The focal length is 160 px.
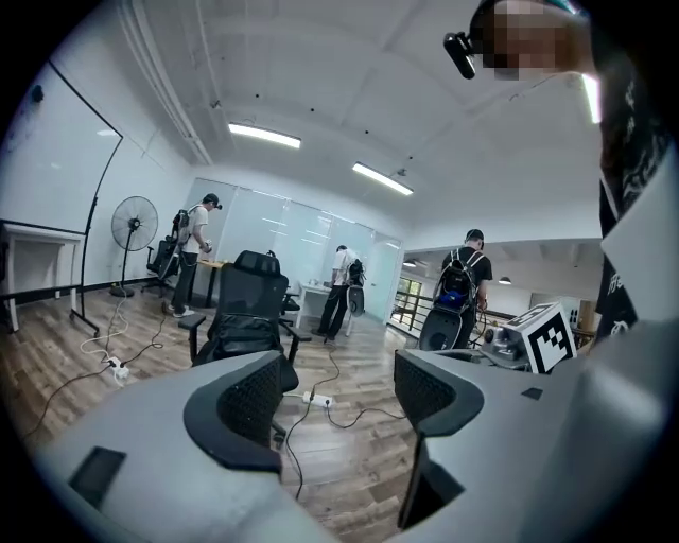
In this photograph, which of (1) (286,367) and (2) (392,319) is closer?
(1) (286,367)

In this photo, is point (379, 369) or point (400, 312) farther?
point (400, 312)

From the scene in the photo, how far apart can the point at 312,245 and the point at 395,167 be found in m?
2.568

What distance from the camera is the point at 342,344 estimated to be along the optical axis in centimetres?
235.9

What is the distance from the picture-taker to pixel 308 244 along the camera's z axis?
3.420 m

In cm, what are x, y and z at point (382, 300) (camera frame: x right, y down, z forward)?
(112.1, 80.0, 420.4)

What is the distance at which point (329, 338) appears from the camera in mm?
2428

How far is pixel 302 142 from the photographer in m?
2.856

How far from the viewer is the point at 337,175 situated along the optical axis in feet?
11.648

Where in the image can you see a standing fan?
[134, 225]

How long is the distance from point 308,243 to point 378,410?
3119 millimetres

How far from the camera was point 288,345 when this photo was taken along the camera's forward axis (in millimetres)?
1909

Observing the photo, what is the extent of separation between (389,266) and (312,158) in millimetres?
3365

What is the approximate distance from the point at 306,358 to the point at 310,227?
264.4cm

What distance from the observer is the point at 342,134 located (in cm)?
256.3

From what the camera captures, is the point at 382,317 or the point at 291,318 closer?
the point at 291,318

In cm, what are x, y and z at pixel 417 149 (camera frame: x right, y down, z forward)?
(149.1, -238.6, 250.1)

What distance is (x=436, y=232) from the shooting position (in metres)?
3.467
